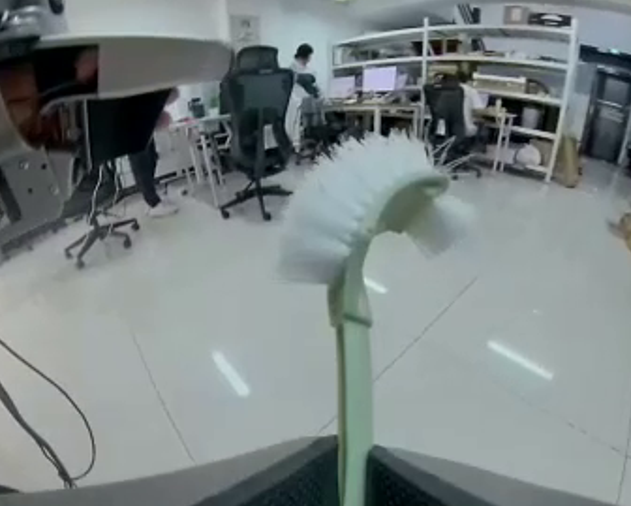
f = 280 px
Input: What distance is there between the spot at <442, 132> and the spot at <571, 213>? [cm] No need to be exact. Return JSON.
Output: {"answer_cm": 156}
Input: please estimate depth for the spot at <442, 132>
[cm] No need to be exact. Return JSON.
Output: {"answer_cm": 281}
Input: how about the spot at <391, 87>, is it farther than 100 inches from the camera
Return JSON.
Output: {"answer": true}
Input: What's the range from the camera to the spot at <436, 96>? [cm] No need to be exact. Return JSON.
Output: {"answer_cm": 269}
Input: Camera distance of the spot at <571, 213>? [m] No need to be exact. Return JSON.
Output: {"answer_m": 2.04}
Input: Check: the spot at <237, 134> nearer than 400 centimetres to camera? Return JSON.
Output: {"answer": true}
